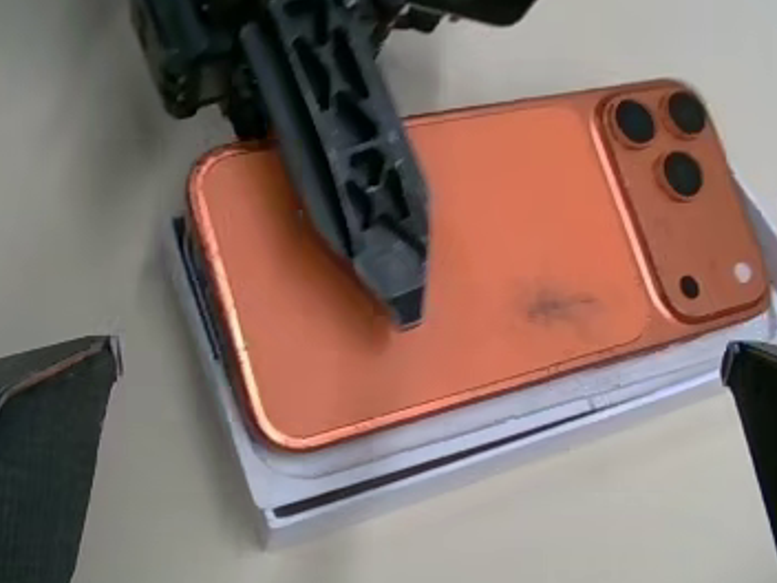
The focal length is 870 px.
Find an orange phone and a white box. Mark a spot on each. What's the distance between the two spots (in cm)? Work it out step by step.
Orange phone: at (590, 228), depth ≈ 22.7 cm
White box: at (307, 493), depth ≈ 20.3 cm
Gap in the image plane ≈ 9.6 cm
Depth gap = 22.7 - 20.3 = 2.4 cm
Distance = √(gap in the image plane² + depth gap²) = √(9.6² + 2.4²) = 9.9 cm
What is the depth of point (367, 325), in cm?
19.8
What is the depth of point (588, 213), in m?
0.228
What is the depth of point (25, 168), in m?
0.244
